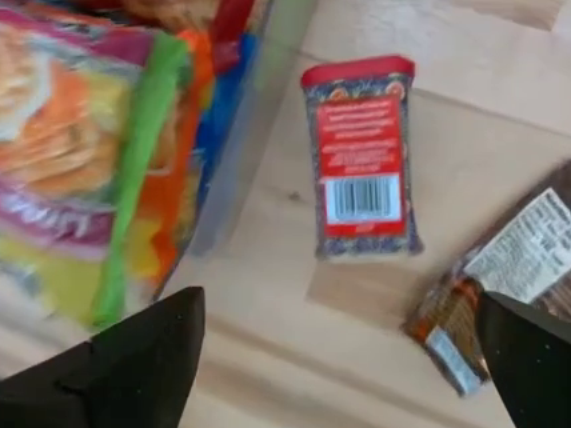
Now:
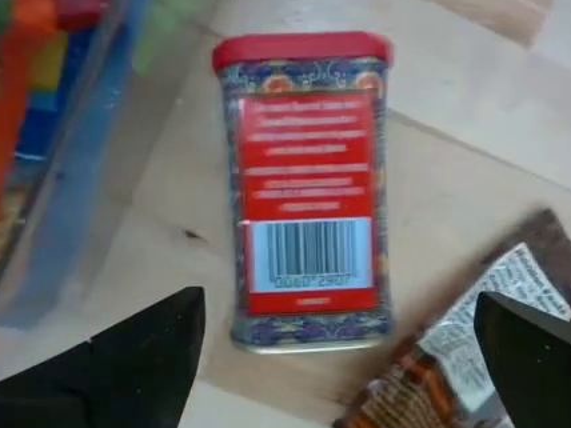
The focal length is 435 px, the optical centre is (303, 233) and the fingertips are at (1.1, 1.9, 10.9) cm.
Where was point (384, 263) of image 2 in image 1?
[409, 204]
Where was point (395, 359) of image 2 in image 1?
[445, 280]
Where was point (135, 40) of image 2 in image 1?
[255, 72]
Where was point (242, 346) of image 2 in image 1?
[322, 255]
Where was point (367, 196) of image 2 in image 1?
[396, 161]
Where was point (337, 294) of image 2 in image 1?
[378, 224]
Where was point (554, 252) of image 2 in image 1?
out of view
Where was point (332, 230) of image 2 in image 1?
[374, 184]
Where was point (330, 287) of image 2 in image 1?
[373, 219]
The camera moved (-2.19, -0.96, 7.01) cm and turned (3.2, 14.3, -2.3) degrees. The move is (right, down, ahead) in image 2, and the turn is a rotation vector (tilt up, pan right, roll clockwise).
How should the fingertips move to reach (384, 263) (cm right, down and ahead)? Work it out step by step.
In image 1: (409, 204)
Lens distortion: small
Corrected for the turn = (409, 204) rotated by (-3.2, -14.3, 2.3) degrees = (299, 231)
Shift in x = 299 − 384 = -85 px
Pixels from centre = 299 − 303 = -4 px
Depth = (focal length × move right − pixels from centre × move ahead) ÷ shift = (435 × (-2.19) − (-4) × 7.01) ÷ (-85) = (-952.65 − (-28.04)) ÷ (-85) = -924.61 ÷ (-85) = 10.9 cm
Right of the camera = (x − centre x) × depth ÷ focal length = (384 − 303) × 10.9 ÷ 435 = 2.0 cm
Down from the camera = (y − centre y) × depth ÷ focal length = (263 − 233) × 10.9 ÷ 435 = 0.8 cm
Offset = (right, down, depth) − fingertips = (2.0, 0.8, 10.9) − (1.1, 1.9, 10.9) = (0.9, -1.1, 0.0) cm
If I closed now, would that point be between the fingertips? maybe
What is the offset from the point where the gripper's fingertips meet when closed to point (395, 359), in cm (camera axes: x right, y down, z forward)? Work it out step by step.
In image 1: (445, 280)
Lens distortion: small
Corrected for the turn = (445, 280) rotated by (-3.2, -14.3, 2.3) degrees = (330, 305)
Shift in x = 330 − 395 = -65 px
Pixels from centre = 330 − 303 = 27 px
Depth = (focal length × move right − pixels from centre × move ahead) ÷ shift = (435 × (-2.19) − 27 × 7.01) ÷ (-65) = (-952.65 − 189.27) ÷ (-65) = -1141.92 ÷ (-65) = 17.6 cm
Right of the camera = (x − centre x) × depth ÷ focal length = (395 − 303) × 17.6 ÷ 435 = 3.7 cm
Down from the camera = (y − centre y) × depth ÷ focal length = (359 − 233) × 17.6 ÷ 435 = 5.1 cm
Offset = (right, down, depth) − fingertips = (3.7, 5.1, 17.6) − (1.1, 1.9, 10.9) = (2.6, 3.2, 6.7) cm
If I closed now, would that point be between the fingertips? no
